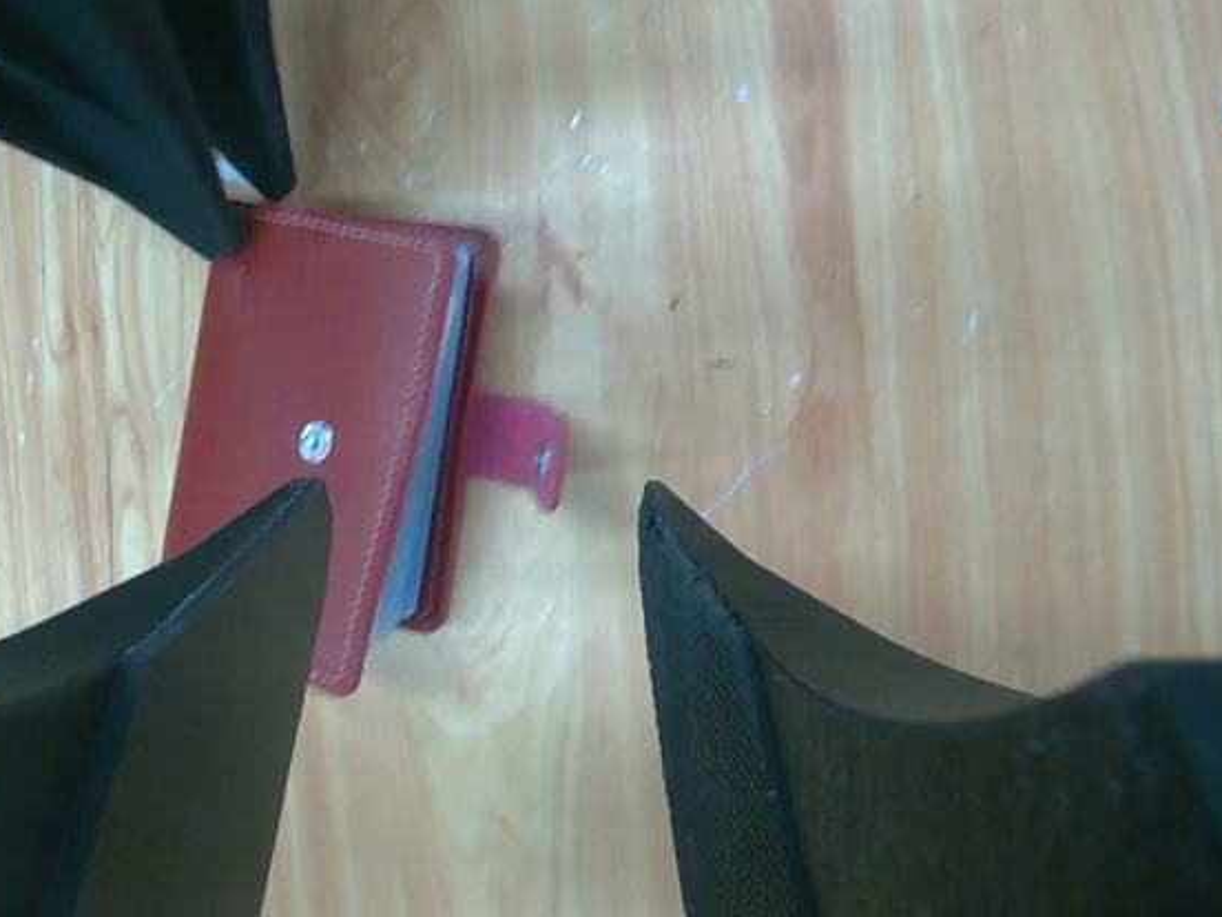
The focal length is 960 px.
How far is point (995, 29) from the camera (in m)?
0.212
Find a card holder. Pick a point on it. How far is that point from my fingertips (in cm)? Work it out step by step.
Where the fingertips would meet: pixel (473, 506), depth ≈ 14.9 cm
Card holder: pixel (335, 397), depth ≈ 21.7 cm
Forward = object depth - fingertip depth = 21.7 - 14.9 = 6.8 cm
Right of the fingertips ≈ -3.4 cm
Down from the fingertips ≈ -1.6 cm
Distance = sqrt(forward^2 + right^2 + down^2) = sqrt(6.8^2 + (-3.4)^2 + (-1.6)^2) = 7.8 cm
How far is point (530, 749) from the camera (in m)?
0.239
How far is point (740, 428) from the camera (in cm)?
22.6
